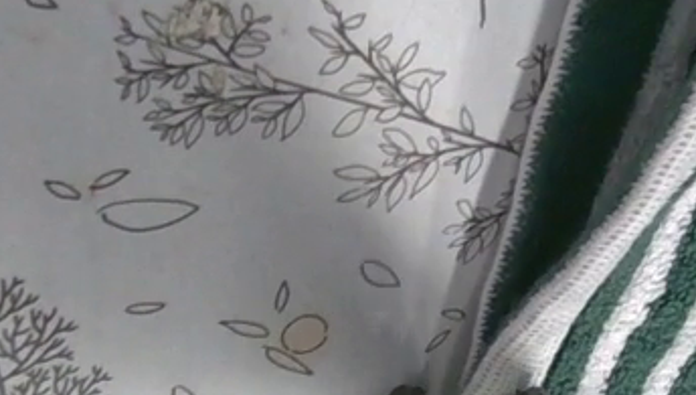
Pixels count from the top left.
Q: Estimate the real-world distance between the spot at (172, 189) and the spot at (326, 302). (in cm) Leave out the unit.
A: 3.1
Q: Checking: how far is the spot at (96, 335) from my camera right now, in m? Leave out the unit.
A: 0.116
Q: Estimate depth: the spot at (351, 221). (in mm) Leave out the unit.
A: 123
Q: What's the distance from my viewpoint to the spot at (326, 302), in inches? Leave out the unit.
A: 5.1
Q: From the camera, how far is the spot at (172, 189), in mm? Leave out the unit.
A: 110
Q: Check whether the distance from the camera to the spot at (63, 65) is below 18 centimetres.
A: Yep
